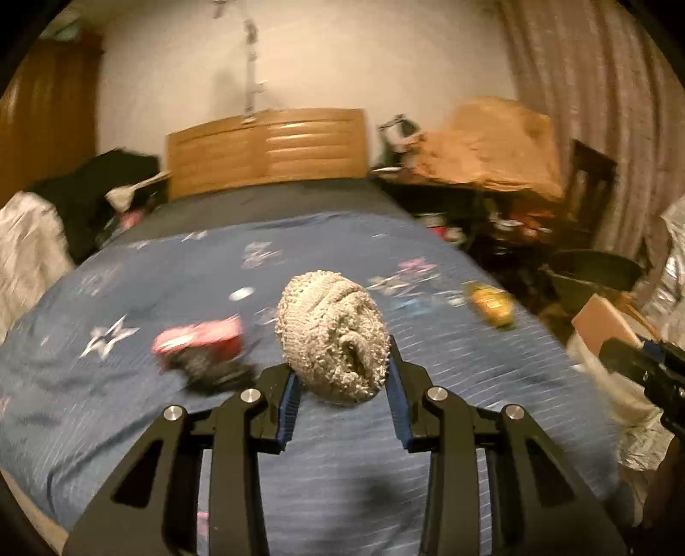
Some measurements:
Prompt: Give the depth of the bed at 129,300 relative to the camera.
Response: 0.47 meters.

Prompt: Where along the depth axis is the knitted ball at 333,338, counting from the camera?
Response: 0.09 meters.

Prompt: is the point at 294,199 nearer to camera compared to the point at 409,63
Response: Yes.

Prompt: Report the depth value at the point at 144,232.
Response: 1.00 meters.

